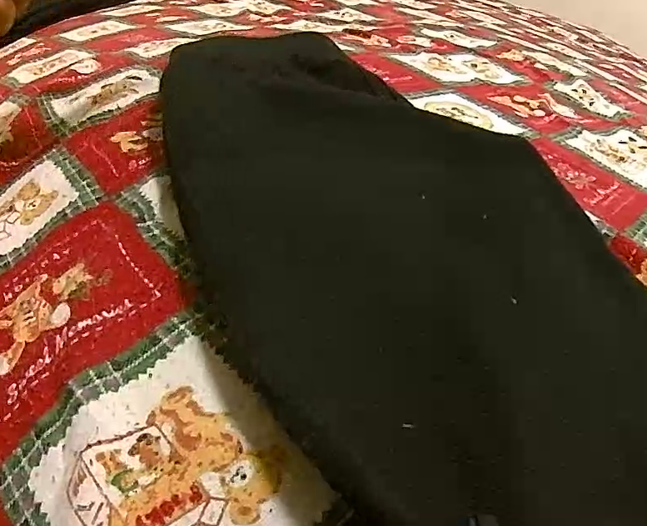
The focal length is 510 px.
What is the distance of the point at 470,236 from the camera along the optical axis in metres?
0.18

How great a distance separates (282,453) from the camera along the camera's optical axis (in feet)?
0.43

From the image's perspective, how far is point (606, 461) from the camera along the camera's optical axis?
0.385 feet

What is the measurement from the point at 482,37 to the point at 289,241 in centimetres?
60.4

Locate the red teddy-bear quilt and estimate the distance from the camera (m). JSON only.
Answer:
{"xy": [84, 323], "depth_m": 0.166}

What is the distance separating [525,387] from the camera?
134 mm

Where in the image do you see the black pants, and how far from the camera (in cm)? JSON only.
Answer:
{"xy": [501, 358], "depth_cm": 14.1}

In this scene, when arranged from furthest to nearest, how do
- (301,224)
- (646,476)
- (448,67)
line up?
(448,67) > (301,224) > (646,476)

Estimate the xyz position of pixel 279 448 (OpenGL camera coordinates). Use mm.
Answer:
(-13, -49, -133)

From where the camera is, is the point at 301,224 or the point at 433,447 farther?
the point at 301,224

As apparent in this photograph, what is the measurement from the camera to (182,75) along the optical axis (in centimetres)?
29.1

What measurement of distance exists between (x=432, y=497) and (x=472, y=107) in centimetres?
34.2

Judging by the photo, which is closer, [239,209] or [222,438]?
[222,438]

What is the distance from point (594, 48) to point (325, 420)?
1.27 meters

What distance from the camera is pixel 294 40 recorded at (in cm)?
34.5

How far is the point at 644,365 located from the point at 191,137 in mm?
215

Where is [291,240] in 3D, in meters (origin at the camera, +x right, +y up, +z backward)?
(-0.011, 0.008, -0.179)

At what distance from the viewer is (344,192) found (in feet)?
0.66

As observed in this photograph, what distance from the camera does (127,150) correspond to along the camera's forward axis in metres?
0.27
